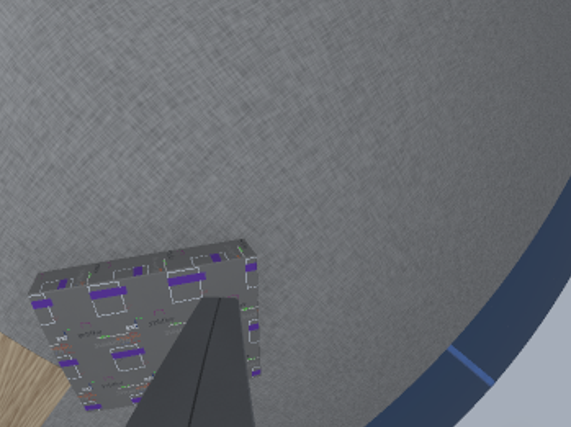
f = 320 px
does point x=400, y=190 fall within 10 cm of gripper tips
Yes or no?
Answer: no
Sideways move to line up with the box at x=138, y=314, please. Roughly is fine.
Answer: left 7 cm
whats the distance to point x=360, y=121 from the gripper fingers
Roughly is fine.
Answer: roughly 18 cm
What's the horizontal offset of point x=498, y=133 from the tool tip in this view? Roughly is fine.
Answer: right 29 cm
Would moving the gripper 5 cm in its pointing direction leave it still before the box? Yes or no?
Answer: no
